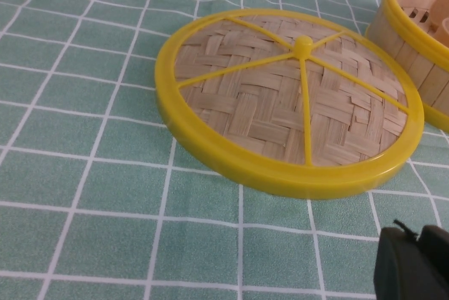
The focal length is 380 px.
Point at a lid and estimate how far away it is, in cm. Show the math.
Position in the image: (288, 102)
Endpoints: (155, 64), (418, 143)
Size in pixels = √((418 - 155)² + (143 - 64)²) = 275 px
True size ≈ 20.5 cm
Distance = focal length · true size / size in pixels = 380 · 20.5 / 275 = 28.3 cm
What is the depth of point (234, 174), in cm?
24.5
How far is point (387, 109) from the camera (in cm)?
29.9
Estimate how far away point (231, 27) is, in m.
0.325
